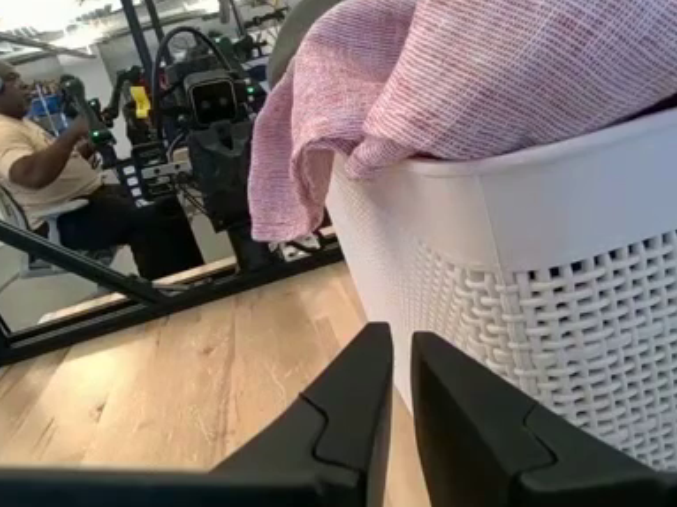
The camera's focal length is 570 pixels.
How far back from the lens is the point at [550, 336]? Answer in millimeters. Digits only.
128
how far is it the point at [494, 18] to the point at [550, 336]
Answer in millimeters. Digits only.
69
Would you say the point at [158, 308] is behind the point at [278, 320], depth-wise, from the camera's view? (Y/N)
Y
